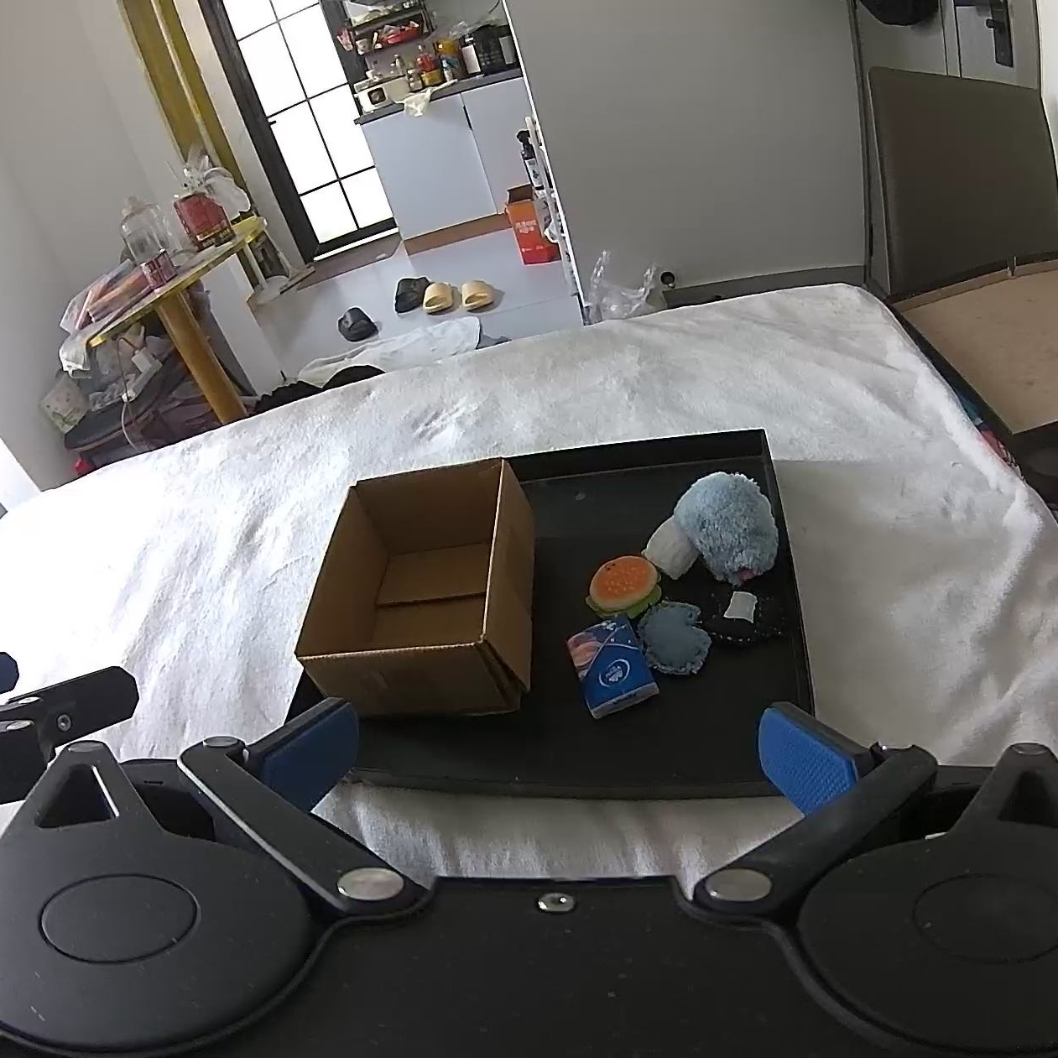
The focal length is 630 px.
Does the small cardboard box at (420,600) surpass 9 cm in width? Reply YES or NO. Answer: YES.
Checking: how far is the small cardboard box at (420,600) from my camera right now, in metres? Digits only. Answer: 0.552
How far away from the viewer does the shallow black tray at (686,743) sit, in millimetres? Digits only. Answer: 420
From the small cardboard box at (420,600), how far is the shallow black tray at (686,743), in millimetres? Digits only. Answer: 267
